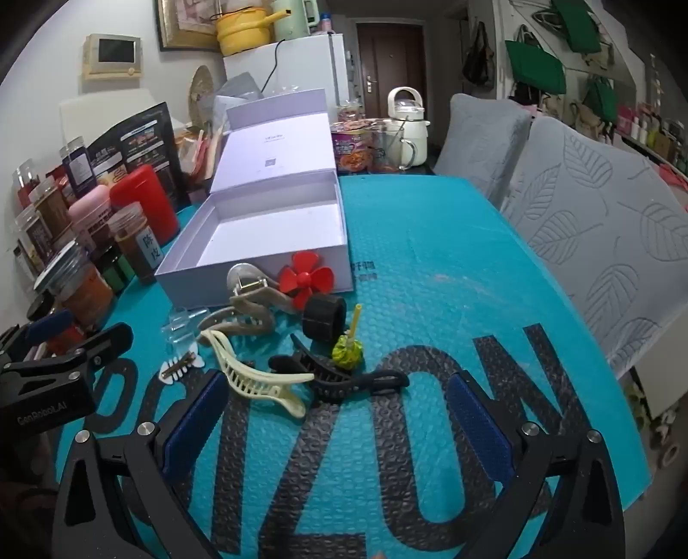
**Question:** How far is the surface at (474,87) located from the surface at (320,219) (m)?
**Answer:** About 2.381 m.

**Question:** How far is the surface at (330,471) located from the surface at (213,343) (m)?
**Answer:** About 0.137 m.

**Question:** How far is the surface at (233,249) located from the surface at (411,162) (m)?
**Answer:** About 0.400 m.

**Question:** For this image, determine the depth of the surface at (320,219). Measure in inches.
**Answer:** Maybe 15.4 in.

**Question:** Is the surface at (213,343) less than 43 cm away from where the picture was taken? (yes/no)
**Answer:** yes

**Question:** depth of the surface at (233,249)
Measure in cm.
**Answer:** It's 36.2 cm away.

